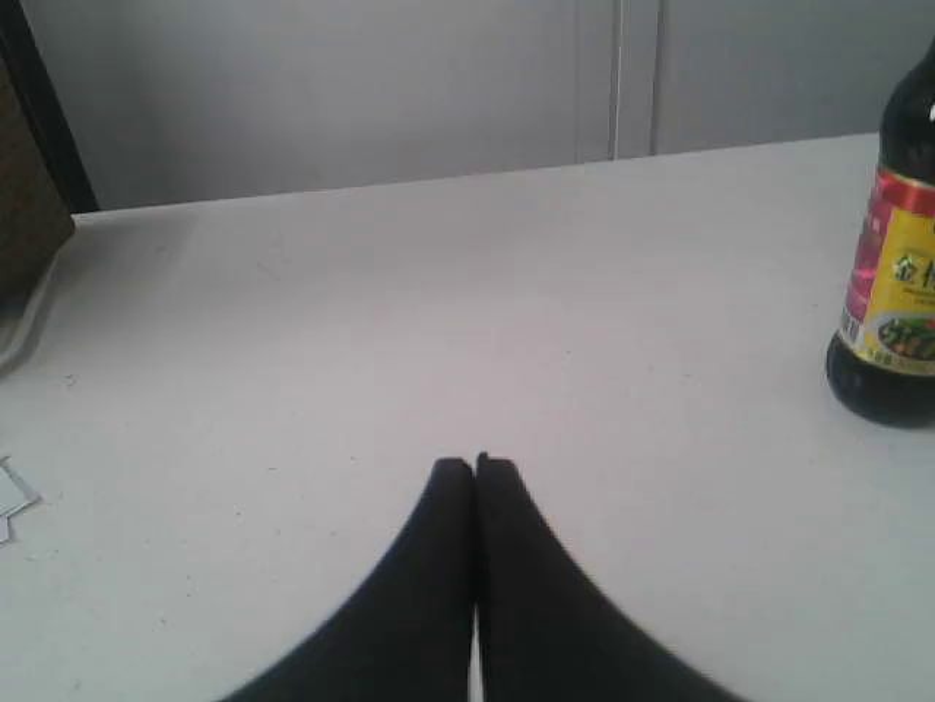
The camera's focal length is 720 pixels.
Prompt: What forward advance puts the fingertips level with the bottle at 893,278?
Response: The bottle at 893,278: 8.5 in.

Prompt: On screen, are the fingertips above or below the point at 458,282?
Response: In the shot, the fingertips are below the point at 458,282.

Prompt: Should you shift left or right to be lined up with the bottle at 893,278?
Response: It's right for the bottle at 893,278.

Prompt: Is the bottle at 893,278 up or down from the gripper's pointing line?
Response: Shift down.

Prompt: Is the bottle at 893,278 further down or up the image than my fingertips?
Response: The bottle at 893,278 is further up in the image.

